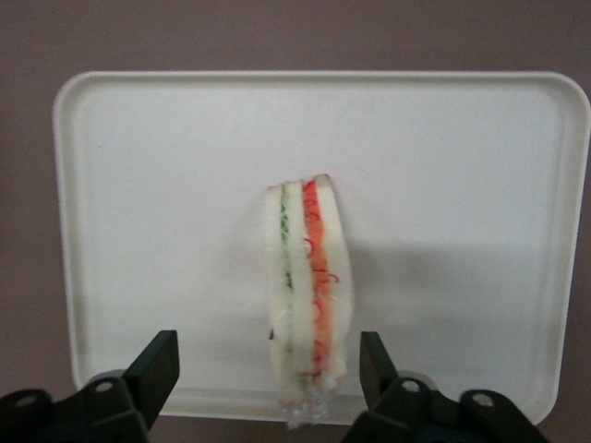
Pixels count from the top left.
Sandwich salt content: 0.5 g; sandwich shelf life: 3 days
Input: Work out how far the sandwich at x=308, y=296 is from the camera's viewpoint. (Unit: mm)
Output: About 205 millimeters
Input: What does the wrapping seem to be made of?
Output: Clear plastic film
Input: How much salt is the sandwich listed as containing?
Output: The sandwich is listed as containing 0.5 g of salt.
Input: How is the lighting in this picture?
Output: Rather dim, with soft shadows
Input: Any idea how far the sandwich at x=308, y=296 is from pixel x=492, y=375 (mm)?
Output: About 179 millimeters
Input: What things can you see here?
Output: A wrapped sandwich on a white tray, a brownish surface underneath, and two black gripper fingers.
